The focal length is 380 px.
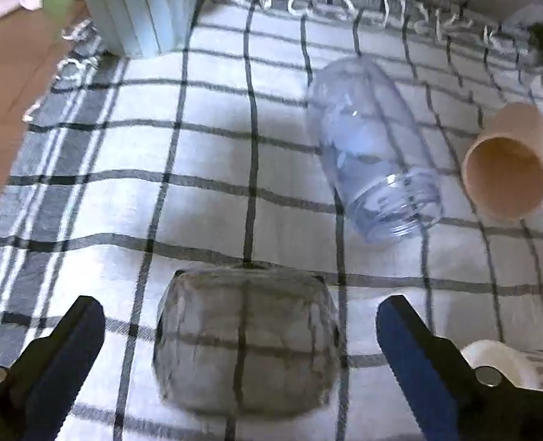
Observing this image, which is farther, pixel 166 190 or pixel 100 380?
pixel 166 190

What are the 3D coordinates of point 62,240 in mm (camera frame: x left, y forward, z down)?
(133, 215, 15)

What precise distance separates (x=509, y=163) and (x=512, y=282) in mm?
95

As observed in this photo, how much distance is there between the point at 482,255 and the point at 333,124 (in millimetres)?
149

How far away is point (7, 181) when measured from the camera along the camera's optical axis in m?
0.24

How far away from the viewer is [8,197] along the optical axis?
226 millimetres

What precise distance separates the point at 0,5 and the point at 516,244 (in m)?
0.66

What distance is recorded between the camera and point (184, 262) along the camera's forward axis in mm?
221

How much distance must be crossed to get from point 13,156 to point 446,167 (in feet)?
1.18

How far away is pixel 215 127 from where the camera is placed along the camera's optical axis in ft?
0.92

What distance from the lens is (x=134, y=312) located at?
0.20 m

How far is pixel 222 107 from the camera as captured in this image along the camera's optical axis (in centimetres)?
29.4

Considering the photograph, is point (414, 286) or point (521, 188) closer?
point (414, 286)

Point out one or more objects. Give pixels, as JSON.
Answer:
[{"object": "clear glass", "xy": [244, 342]}]

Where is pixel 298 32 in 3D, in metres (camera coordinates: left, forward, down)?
(-0.032, 0.369, -0.202)

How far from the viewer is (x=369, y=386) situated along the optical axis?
0.20 meters

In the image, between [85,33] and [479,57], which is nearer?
[85,33]

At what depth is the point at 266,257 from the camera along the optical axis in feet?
0.75
